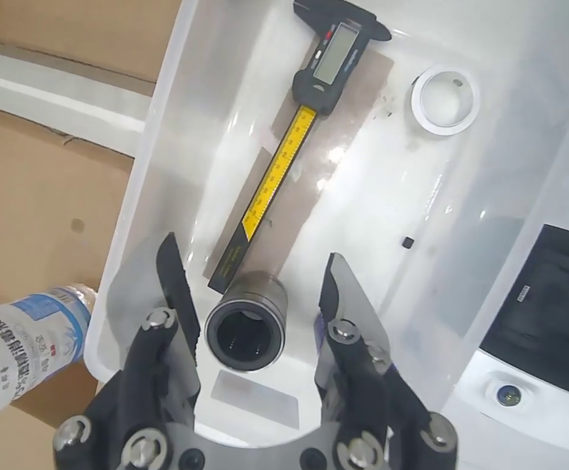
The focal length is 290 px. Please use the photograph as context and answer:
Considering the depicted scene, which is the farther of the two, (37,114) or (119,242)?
(37,114)

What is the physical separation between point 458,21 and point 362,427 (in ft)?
0.92

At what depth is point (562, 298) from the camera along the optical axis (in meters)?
0.68

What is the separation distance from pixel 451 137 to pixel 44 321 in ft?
1.07

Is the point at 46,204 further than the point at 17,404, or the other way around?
the point at 46,204

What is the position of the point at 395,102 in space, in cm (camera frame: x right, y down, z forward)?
(8.3, -9.9, 23.0)

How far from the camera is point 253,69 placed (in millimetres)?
230

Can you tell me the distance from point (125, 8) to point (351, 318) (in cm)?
29.3

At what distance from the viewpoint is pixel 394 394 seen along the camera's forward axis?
0.08m

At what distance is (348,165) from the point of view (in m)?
0.23

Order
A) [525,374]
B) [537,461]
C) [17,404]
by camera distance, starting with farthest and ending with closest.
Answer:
[537,461]
[525,374]
[17,404]

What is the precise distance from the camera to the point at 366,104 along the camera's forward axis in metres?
0.23

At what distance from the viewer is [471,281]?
182mm

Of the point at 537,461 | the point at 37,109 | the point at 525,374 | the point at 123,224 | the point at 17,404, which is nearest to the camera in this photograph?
the point at 123,224

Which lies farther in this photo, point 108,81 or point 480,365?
point 480,365

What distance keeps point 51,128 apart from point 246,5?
0.636 feet

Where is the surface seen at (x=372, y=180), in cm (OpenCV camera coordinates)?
(6.8, -4.2, 23.5)

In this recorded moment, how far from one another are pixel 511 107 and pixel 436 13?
0.289ft

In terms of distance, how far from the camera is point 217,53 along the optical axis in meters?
0.18

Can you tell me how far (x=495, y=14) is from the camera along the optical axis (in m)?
0.22

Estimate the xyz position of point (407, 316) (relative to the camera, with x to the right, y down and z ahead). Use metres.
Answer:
(0.100, 0.067, 0.243)

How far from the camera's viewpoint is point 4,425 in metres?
0.20

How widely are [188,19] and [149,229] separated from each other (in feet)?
0.36
